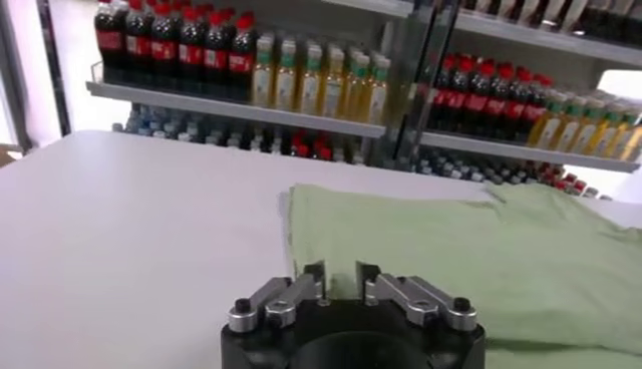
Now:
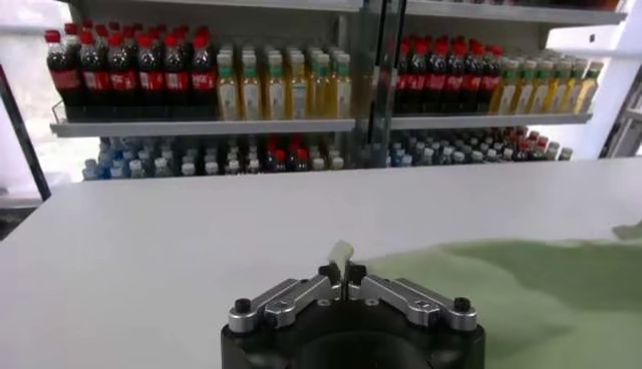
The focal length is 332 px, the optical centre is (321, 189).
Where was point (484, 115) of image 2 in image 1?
[521, 146]
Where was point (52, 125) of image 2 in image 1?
[88, 83]
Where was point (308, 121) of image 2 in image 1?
[337, 121]
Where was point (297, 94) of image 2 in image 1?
[331, 92]
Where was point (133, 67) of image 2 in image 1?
[175, 39]
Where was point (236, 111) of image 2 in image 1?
[267, 99]
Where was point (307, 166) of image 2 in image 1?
hidden
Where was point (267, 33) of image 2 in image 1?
[311, 30]
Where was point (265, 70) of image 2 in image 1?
[303, 62]
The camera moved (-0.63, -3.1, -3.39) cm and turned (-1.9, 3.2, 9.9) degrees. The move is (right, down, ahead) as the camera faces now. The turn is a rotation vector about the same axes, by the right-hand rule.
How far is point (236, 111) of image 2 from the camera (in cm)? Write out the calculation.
Match in image 1: (267, 99)
Lens distortion: small
Corrected for the turn = (267, 99) rotated by (1.9, -3.2, -9.9) degrees = (231, 98)
Parallax in y = 98 − 111 = -13 px
Pixels from centre = 98 − 189 = -91 px
Depth = (focal length × move down − pixels from centre × move ahead) / parallax = (332 × (-3.1) − (-91) × (-3.39)) / (-13) = (-1029.2 − 308.49) / (-13) = -1337.69 / (-13) = 102.9 cm
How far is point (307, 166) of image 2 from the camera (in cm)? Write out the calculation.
Match in image 1: hidden, so can't triangulate
Depth by eye ≈ 117.2 cm
